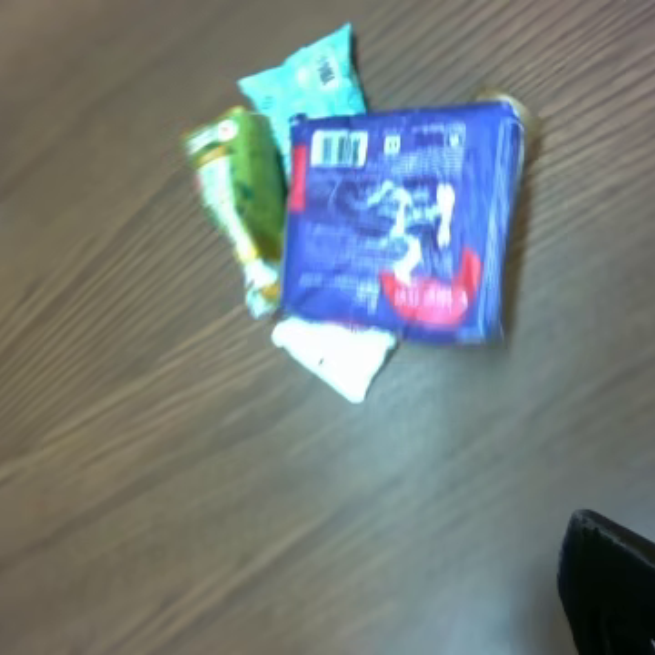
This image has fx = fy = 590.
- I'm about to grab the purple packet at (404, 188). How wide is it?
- Approx. 12.3 cm.
